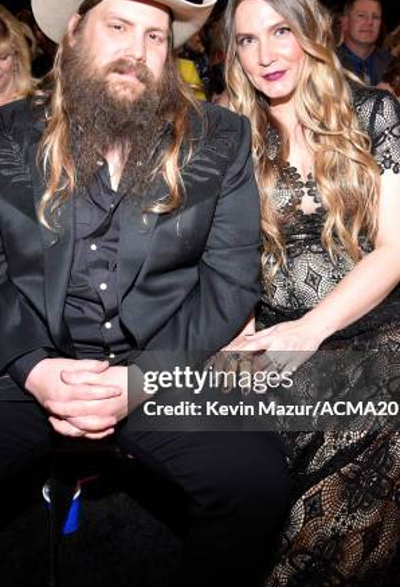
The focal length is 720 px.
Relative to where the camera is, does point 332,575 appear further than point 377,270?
No

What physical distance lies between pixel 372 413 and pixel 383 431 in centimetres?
6

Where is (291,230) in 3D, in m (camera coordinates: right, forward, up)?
(0.32, 2.52, 0.22)

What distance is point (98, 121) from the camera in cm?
218

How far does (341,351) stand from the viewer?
227 centimetres

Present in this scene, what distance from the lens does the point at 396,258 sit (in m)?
2.40

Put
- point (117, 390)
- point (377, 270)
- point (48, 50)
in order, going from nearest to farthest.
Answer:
point (117, 390), point (377, 270), point (48, 50)

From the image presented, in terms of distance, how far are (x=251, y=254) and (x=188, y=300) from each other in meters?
0.24

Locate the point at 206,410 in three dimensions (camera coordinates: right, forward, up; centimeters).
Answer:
(2, 204, -33)

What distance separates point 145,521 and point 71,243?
1347 mm

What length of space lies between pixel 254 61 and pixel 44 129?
819 mm

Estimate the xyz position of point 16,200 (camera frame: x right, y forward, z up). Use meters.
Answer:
(-0.54, 2.09, 0.27)

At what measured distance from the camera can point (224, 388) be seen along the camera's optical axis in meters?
2.11

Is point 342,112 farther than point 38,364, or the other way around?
point 342,112

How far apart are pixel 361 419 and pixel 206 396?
45 centimetres

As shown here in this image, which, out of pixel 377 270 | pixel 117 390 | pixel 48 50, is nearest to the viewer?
pixel 117 390

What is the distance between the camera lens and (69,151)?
2.17 meters

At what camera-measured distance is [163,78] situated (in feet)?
7.53

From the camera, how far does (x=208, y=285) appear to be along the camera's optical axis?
86.7 inches

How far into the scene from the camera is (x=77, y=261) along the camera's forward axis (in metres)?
2.14

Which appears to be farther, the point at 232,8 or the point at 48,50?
the point at 48,50

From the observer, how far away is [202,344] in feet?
7.01

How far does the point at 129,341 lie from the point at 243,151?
0.69 metres
